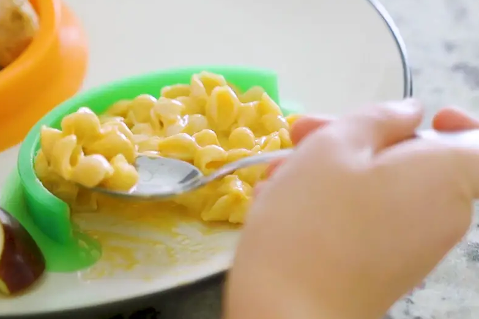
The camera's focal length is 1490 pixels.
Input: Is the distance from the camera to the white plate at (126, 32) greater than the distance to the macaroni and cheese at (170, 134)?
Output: Yes
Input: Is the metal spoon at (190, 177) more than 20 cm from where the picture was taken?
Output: Yes
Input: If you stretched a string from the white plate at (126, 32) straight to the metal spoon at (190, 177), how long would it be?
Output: 14.2 cm
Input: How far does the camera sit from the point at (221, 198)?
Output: 45.4 cm
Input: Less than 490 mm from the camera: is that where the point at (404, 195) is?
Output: Yes
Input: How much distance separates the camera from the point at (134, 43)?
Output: 57.9 cm
